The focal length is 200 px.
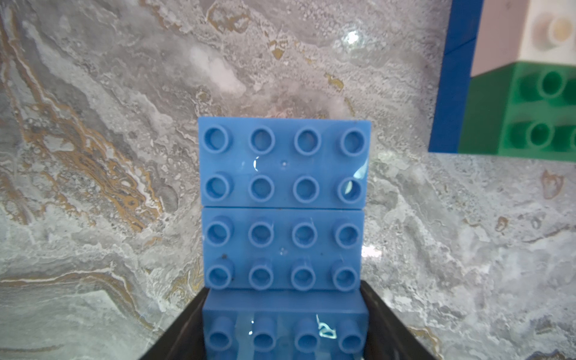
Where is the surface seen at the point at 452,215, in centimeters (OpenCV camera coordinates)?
(9.9, 2.1, 11.9)

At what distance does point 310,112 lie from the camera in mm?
110

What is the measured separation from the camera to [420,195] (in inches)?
4.61

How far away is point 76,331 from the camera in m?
0.13

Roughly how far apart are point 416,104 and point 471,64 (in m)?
0.03

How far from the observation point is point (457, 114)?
96mm

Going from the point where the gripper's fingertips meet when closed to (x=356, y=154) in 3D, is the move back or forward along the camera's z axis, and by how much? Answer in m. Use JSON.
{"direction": "back", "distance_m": 0.028}

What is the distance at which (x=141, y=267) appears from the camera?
122mm

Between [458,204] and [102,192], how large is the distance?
206 millimetres

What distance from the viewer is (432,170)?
4.54 inches

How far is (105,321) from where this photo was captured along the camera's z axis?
0.414 ft

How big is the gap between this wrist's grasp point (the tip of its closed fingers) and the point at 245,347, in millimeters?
28

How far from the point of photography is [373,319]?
73mm

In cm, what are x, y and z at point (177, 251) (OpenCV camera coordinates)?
(-6.5, 4.2, 12.0)

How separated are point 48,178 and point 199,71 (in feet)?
0.34

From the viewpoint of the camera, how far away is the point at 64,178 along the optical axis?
11.4cm

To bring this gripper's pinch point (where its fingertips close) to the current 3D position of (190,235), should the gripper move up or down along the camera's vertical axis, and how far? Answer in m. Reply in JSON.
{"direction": "up", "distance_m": 0.018}

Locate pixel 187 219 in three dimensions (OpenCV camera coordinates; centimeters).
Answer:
(-5.7, 2.3, 11.8)

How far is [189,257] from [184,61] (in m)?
0.10

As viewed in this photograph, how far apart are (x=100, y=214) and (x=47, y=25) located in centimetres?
9.5

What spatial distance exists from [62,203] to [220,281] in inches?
4.51

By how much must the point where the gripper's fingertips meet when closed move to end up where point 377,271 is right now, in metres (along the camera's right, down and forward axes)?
(0.056, 0.004, 0.028)
